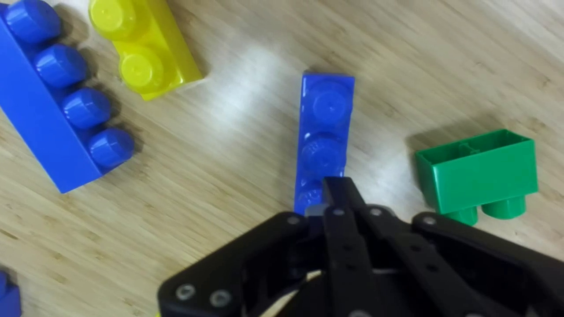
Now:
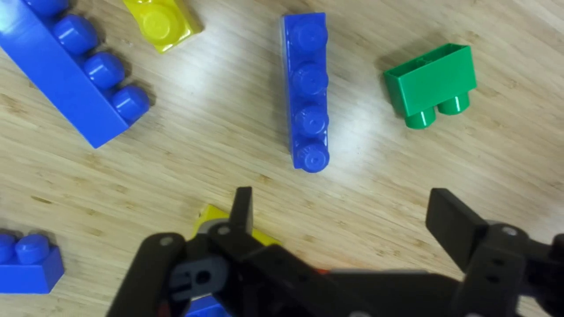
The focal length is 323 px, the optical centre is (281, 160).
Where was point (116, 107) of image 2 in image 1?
[90, 151]
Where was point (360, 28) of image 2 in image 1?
[392, 97]
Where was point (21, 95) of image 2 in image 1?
[1, 121]
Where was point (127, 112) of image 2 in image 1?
[103, 158]
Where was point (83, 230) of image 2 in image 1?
[47, 274]
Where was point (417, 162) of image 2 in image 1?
hidden
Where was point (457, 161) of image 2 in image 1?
hidden
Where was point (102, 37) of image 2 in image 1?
[93, 70]
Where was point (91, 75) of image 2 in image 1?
[67, 113]
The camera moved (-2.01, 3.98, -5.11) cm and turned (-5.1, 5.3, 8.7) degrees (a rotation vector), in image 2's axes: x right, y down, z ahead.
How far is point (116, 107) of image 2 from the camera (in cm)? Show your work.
In image 1: (90, 151)
Lens distortion: small
Without the rotation = (90, 151) rotated by (5.1, -5.3, -8.7) degrees = (45, 154)
Shift in x = 45 - 116 = -71 px
Pixels from centre = 45 - 281 = -236 px
Depth = (focal length * move right - pixels from centre * move ahead) / shift = (323 * (-2.01) - (-236) * (-5.11)) / (-71) = (-649.23 - 1205.96) / (-71) = -1855.19 / (-71) = 26.1 cm
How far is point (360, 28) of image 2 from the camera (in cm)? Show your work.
In image 1: (392, 97)
Lens distortion: small
Without the rotation = (392, 97) rotated by (5.1, -5.3, -8.7) degrees = (349, 55)
Shift in y = 55 - 28 = 27 px
Pixels from centre = 55 - 160 = -105 px
Depth = (focal length * move down - pixels from centre * move ahead) / shift = (323 * 3.98 - (-105) * (-5.11)) / 27 = (1285.54 - 536.55) / 27 = 748.99 / 27 = 27.7 cm
